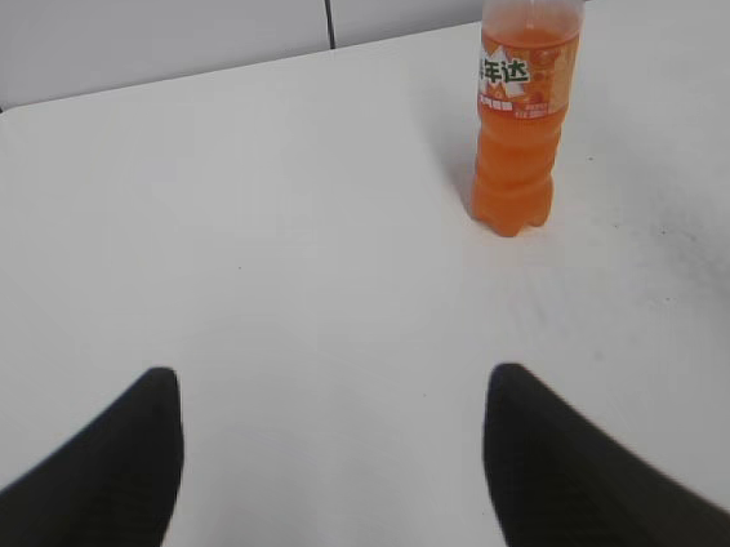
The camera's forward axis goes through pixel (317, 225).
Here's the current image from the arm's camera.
Using the camera's axis convention (x forward, y left, z up), give the vector in cm that goes from the gripper's fingertips to the bottle.
24.9, -12.2, 15.9
Find x, y, z, in cm, such that the label is at the fingertip point plus (x, y, z) along the camera axes x forward, y left, z up.
27.5, -12.6, 12.2
